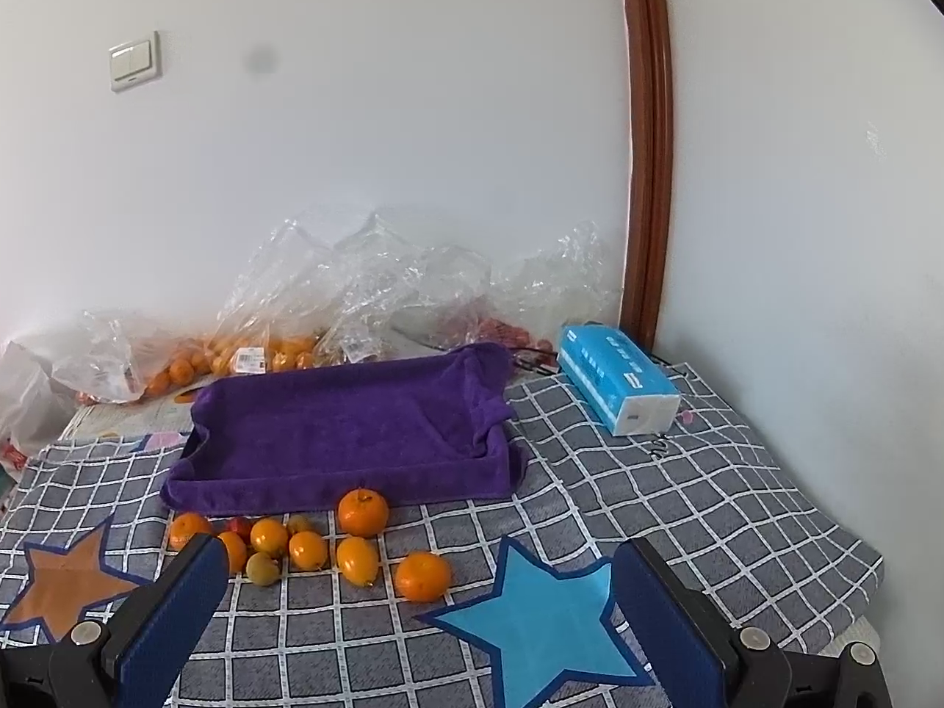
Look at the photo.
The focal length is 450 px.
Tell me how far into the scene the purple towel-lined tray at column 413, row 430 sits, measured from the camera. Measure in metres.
0.490 m.
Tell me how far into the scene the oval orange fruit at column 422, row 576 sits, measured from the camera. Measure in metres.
0.312 m.
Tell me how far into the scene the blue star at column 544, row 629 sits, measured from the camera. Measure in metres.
0.288 m.
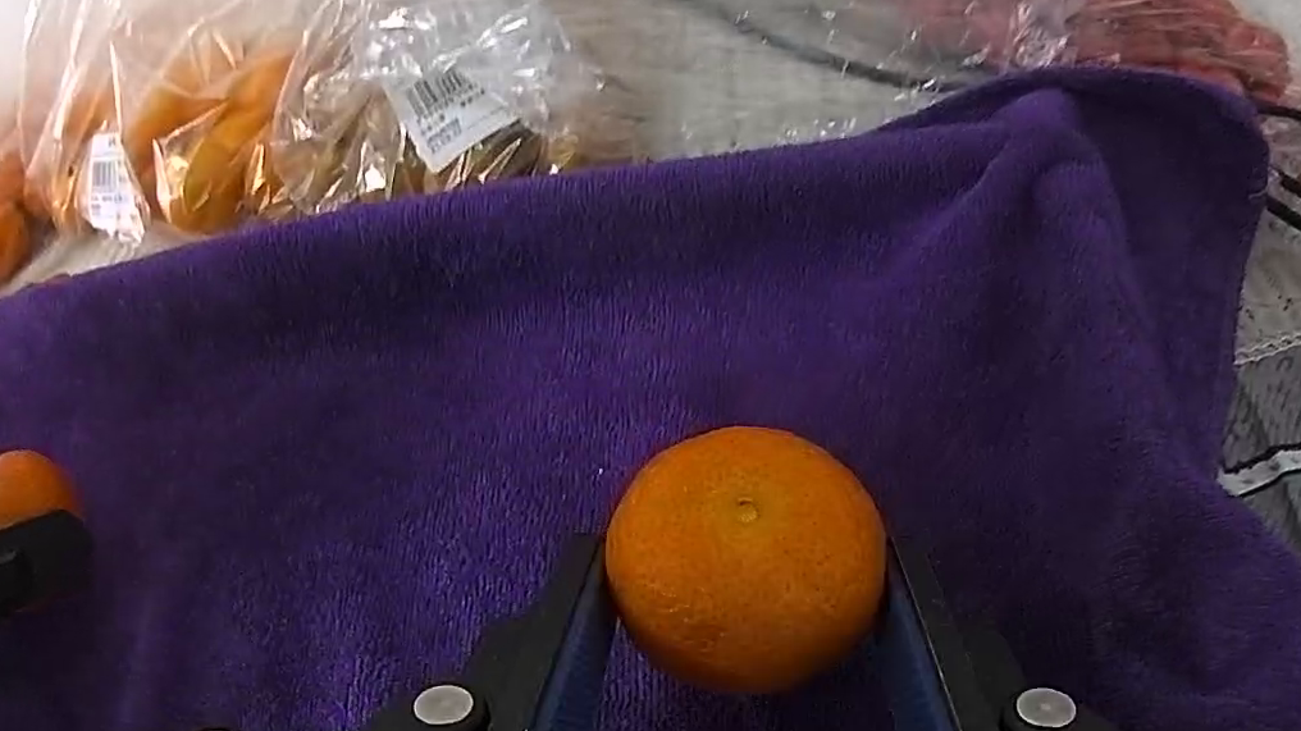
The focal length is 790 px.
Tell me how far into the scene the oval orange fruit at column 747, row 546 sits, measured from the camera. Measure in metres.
0.100 m.
